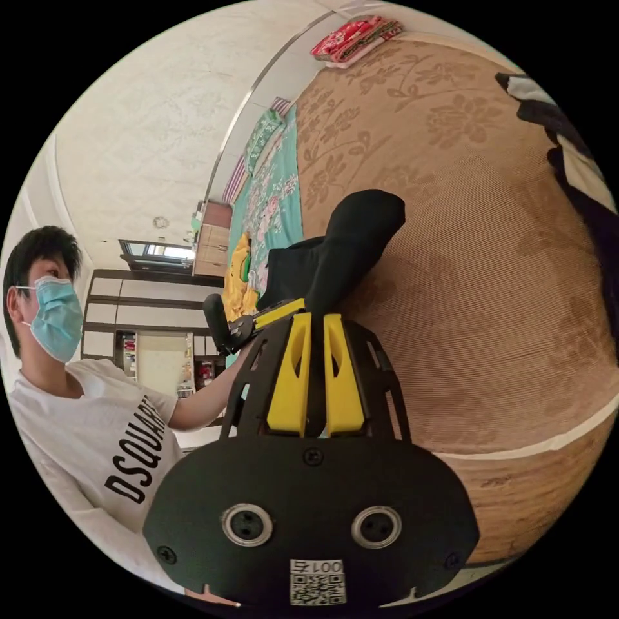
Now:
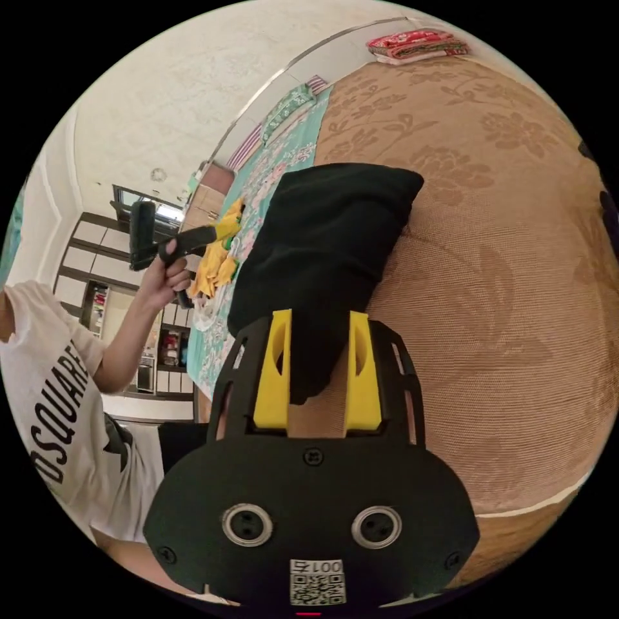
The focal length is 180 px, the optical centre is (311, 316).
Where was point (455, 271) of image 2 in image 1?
[413, 276]
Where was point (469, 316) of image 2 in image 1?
[427, 306]
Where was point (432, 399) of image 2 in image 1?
[412, 368]
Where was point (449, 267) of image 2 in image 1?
[408, 273]
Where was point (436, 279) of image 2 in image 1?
[401, 284]
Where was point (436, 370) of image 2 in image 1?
[411, 347]
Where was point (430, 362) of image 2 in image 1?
[406, 343]
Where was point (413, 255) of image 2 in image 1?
[383, 270]
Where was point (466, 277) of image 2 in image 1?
[421, 278]
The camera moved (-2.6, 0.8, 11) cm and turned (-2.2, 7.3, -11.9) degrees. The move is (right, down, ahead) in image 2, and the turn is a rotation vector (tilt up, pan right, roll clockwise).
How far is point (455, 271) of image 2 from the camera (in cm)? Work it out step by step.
Same point in image 1: (413, 276)
Lens distortion: too large to triangulate
Depth ≈ 16.3 cm
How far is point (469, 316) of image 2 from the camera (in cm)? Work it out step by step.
Same point in image 1: (427, 306)
Lens distortion: too large to triangulate
Depth ≈ 14.6 cm
